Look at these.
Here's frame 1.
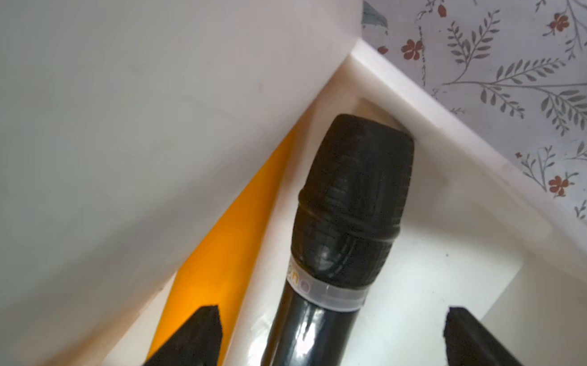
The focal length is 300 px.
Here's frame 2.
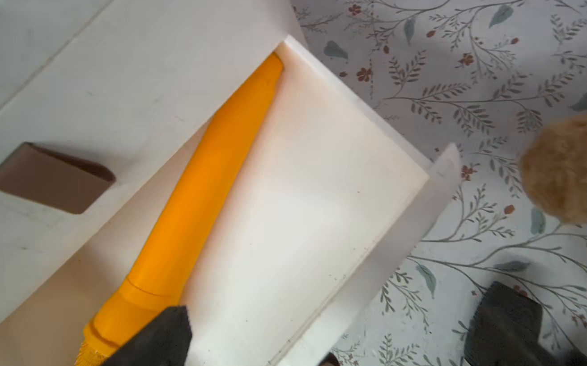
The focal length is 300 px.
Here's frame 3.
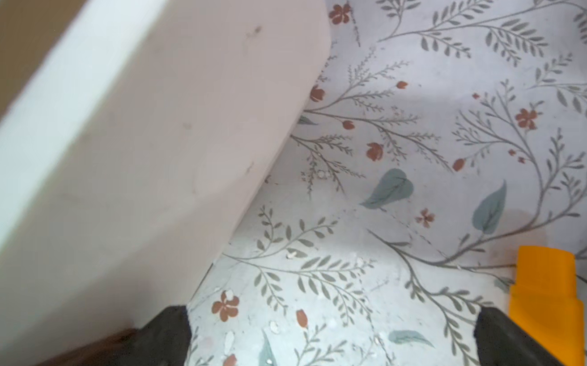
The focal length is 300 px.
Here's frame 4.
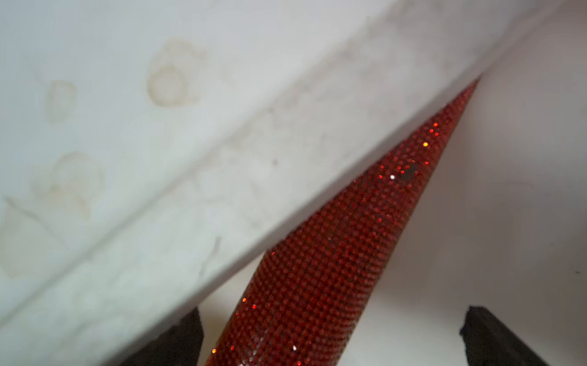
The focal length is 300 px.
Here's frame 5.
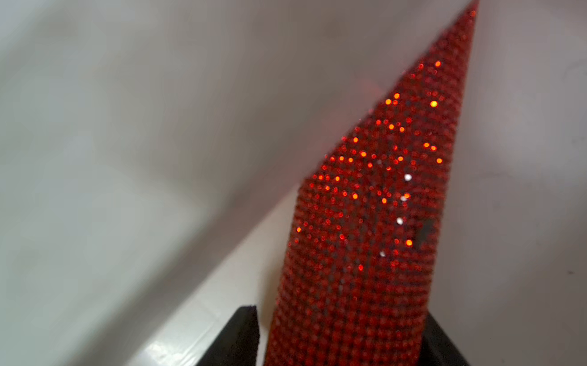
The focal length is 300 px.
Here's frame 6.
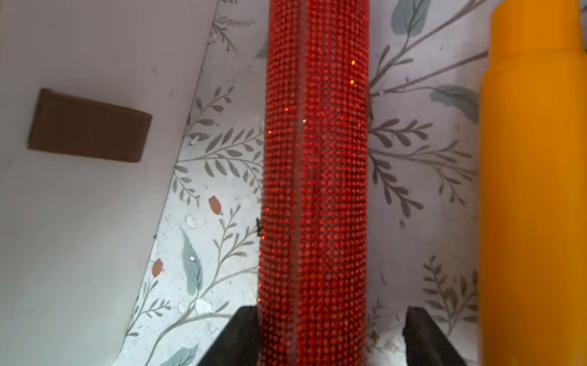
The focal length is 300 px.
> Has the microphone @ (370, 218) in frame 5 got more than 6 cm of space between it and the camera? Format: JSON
{"result": true}
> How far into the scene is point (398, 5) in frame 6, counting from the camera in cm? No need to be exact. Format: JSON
{"result_cm": 12}
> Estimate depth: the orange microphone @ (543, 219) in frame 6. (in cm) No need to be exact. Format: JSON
{"result_cm": 7}
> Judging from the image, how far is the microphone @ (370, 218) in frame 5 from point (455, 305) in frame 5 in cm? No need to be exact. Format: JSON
{"result_cm": 5}
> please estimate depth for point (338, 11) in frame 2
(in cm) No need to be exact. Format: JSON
{"result_cm": 34}
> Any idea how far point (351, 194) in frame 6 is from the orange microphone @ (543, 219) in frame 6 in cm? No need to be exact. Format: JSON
{"result_cm": 5}
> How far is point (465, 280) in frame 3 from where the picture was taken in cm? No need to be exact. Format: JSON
{"result_cm": 17}
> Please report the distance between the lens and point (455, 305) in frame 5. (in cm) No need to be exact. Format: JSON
{"result_cm": 9}
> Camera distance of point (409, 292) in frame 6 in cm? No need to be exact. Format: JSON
{"result_cm": 12}
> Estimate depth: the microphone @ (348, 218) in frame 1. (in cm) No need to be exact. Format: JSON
{"result_cm": 11}
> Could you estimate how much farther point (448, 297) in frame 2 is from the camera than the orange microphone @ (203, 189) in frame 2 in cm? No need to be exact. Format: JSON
{"result_cm": 5}
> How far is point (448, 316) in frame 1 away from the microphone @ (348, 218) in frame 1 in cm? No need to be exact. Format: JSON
{"result_cm": 4}
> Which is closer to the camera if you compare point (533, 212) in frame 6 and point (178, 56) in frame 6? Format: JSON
{"result": "point (533, 212) in frame 6"}
